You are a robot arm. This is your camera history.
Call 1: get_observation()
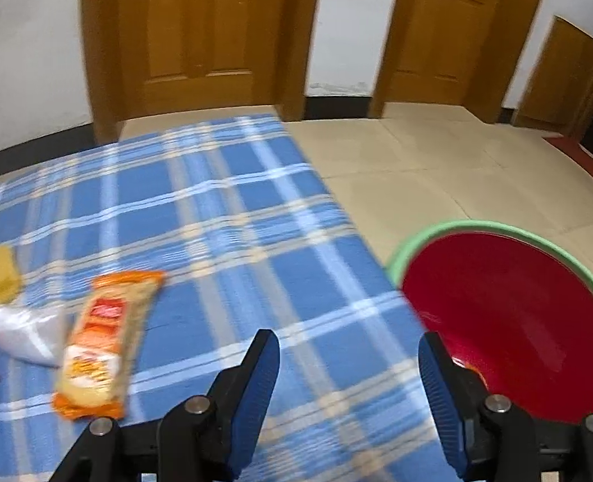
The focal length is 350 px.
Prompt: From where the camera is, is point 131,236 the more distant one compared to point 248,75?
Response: No.

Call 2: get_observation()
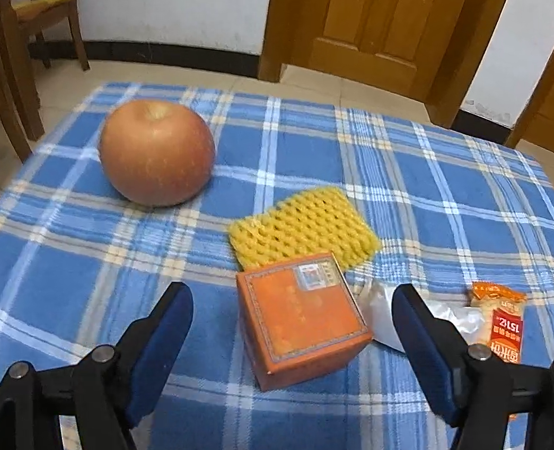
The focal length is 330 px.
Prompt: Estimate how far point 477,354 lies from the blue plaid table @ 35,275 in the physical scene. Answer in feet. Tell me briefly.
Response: Close to 0.7 feet.

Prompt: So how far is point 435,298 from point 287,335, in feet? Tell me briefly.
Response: ~0.4 feet

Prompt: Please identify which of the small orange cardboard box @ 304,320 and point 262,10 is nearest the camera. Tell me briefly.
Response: The small orange cardboard box @ 304,320, I think.

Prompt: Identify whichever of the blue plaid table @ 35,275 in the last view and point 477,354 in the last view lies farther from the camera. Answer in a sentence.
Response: The blue plaid table @ 35,275 in the last view sits farther back.

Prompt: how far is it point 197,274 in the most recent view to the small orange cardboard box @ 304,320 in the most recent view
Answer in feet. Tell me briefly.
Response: Roughly 0.3 feet in a straight line.

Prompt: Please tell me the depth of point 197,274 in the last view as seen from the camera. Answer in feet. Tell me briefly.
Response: 0.6 feet.

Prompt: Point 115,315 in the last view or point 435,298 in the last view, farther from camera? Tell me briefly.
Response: Farther: point 435,298 in the last view

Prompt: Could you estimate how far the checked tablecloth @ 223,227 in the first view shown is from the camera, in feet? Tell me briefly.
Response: About 0.8 feet.

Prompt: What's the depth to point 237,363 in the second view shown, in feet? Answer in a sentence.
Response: It's 0.5 feet away.

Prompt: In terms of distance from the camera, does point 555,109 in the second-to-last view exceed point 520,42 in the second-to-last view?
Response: Yes.

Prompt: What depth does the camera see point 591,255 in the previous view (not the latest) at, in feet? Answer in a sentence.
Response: It's 3.6 feet away.

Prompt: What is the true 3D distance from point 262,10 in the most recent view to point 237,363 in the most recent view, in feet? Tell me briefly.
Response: About 4.6 feet apart.

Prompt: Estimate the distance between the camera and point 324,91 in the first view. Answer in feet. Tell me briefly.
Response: Roughly 5.0 feet.

